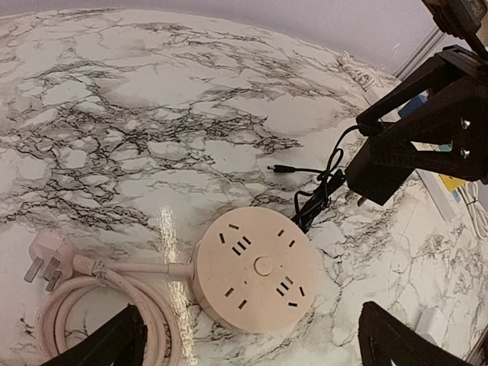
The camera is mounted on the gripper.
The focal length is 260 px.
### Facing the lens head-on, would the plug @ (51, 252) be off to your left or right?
Right.

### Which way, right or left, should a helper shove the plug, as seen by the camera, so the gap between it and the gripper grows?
Left.

